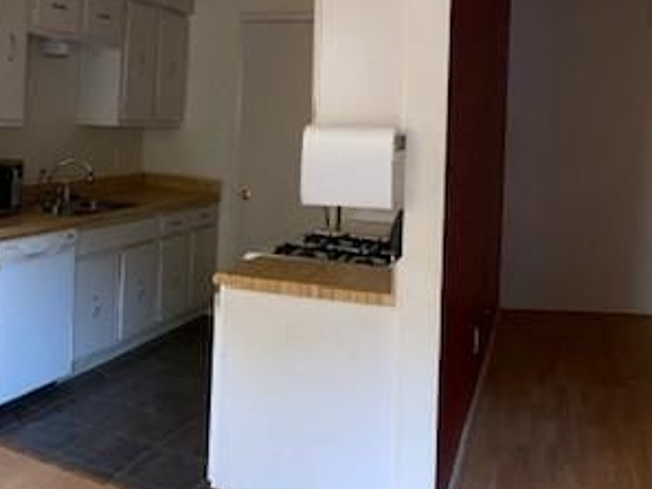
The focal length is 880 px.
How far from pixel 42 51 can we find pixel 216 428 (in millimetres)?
2786

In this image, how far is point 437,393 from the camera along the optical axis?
2.77 m

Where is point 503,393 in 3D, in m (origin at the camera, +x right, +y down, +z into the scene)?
(0.90, 0.77, 4.73)

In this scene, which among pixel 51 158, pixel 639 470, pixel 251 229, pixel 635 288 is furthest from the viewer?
pixel 635 288

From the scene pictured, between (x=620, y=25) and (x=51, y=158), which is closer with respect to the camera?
(x=51, y=158)

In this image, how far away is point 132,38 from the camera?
518 cm

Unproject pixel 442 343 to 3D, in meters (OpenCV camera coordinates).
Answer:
(0.36, 0.31, 2.87)

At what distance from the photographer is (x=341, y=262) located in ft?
10.6

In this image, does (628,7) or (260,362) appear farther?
(628,7)

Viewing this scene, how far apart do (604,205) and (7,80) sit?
456cm

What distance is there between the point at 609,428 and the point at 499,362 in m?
1.10

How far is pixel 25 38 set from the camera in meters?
4.16

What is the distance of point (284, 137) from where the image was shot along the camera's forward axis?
19.1 feet

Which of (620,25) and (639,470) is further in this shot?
(620,25)

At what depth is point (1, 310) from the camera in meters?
3.61

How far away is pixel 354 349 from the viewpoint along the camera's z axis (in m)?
2.76

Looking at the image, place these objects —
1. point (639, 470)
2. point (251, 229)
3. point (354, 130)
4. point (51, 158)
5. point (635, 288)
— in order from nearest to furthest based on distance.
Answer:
point (354, 130) < point (639, 470) < point (51, 158) < point (251, 229) < point (635, 288)

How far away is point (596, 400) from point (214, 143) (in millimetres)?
2812

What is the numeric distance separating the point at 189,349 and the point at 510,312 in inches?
109

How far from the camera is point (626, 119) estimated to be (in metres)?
6.87

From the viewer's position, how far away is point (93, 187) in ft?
17.6

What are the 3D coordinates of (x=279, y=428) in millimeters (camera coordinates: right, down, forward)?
(-153, 597, 2843)

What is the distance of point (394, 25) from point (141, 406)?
85.5 inches
